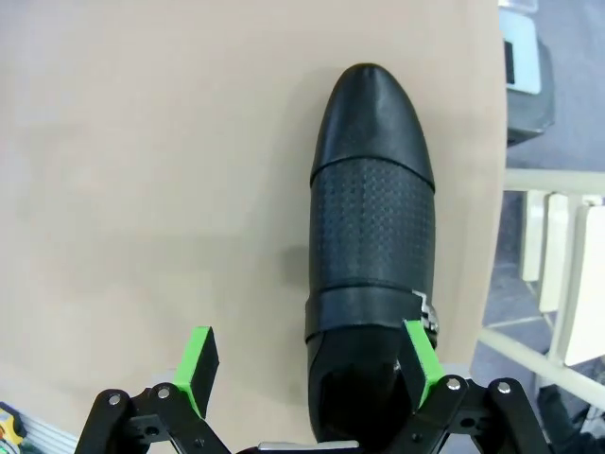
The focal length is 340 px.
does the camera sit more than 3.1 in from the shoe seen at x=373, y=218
Yes.

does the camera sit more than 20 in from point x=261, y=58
No.

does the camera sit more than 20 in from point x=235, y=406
No.

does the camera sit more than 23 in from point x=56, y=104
No.

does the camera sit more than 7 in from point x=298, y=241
Yes.

